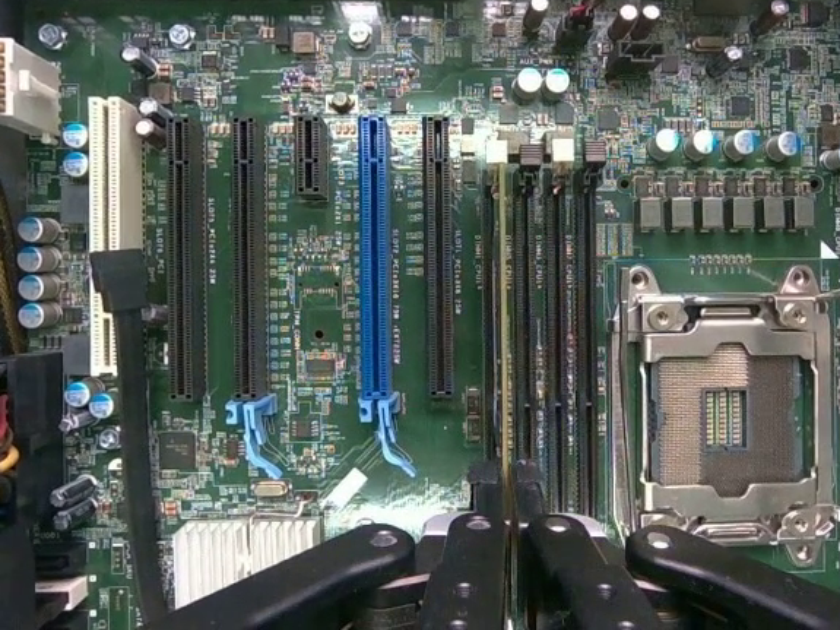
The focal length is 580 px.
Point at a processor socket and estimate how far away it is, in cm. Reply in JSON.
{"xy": [732, 388], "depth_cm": 19.4}
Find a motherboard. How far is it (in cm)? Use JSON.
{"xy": [446, 241], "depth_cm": 19.1}
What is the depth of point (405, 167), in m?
0.19
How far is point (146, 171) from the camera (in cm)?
19.0
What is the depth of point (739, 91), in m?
0.20
